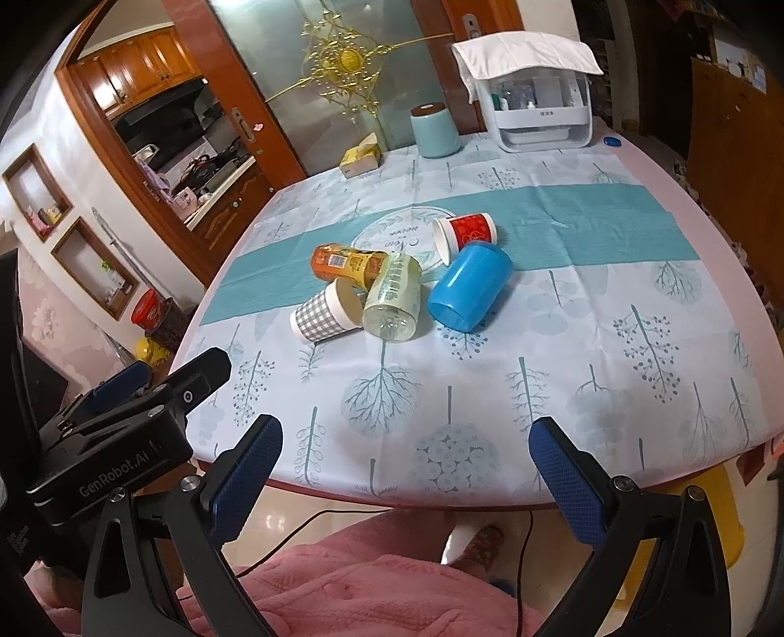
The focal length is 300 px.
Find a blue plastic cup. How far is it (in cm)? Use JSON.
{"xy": [464, 295], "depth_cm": 33.1}
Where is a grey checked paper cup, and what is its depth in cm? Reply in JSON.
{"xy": [333, 312], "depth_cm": 37.8}
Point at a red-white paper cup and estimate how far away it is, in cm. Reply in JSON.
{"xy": [453, 233], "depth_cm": 39.0}
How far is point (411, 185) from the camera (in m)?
0.634
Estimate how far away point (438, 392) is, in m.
0.333
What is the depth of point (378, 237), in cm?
54.2
